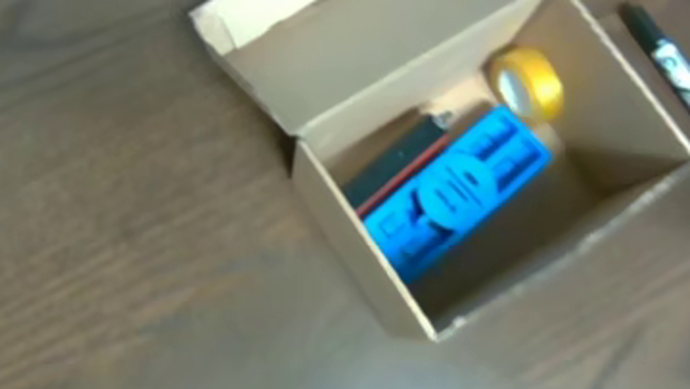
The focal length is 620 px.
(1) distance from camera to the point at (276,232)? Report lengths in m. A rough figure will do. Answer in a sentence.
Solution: From where the picture was taken, the point at (276,232) is about 0.44 m away.
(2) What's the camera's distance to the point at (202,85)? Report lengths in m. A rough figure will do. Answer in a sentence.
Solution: Measured from the camera, the point at (202,85) is 0.46 m away.
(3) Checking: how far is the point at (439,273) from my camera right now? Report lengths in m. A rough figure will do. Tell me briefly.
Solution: The scene depth at the point at (439,273) is 0.45 m.
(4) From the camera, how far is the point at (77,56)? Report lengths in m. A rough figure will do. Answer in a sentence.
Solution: The point at (77,56) appears at a camera distance of 0.46 m.
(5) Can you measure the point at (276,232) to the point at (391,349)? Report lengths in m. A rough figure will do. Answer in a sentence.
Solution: The distance separating the point at (276,232) and the point at (391,349) is roughly 0.11 m.
